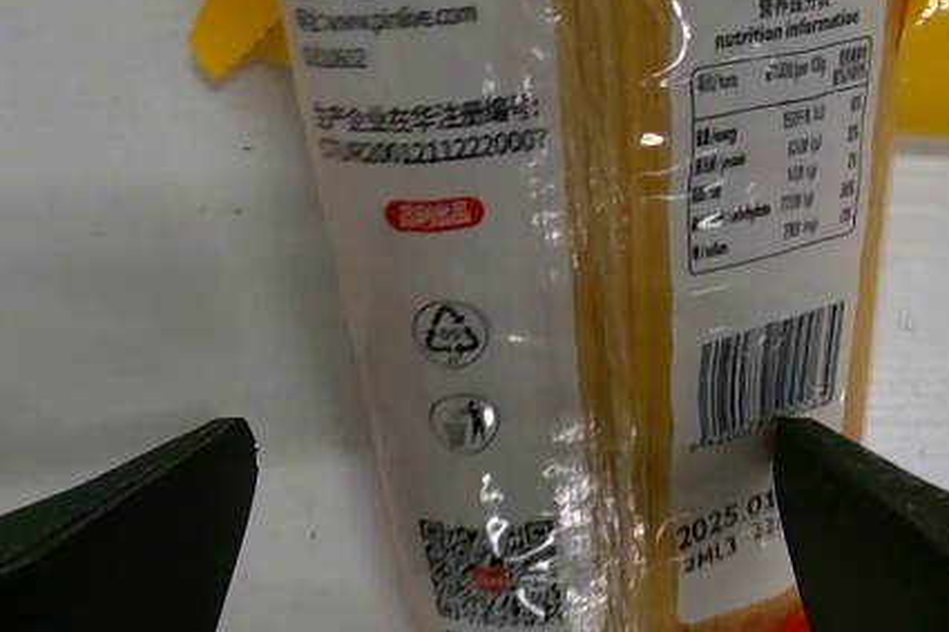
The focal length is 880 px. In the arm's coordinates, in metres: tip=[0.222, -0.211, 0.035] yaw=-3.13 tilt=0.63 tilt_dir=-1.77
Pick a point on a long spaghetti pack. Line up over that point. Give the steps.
Long spaghetti pack: at (592, 21)
Where the gripper would land: (507, 436)
Offset right in the picture: about 0.008 m
Offset up in the picture: about 0.064 m
Picture right, in the arm's axes = (cos(yaw), sin(yaw)) = (cos(-3.13), sin(-3.13)) = (-1.000, -0.012)
Picture up, in the arm's axes = (-sin(yaw), cos(yaw)) = (0.012, -1.000)
Move = offset right * picture right + offset up * picture up = 0.008 * (-1.000, -0.012) + 0.064 * (0.012, -1.000) = (-0.007, -0.064) m
Target = tip + move = (0.222, -0.211) + (-0.007, -0.064) = (0.215, -0.275) m
Distance to move = sqrt((-0.007)^2 + (-0.064)^2) = 0.064 m
Lined up to begin with (within 0.02 m)? 0.064 >= 0.02, so no
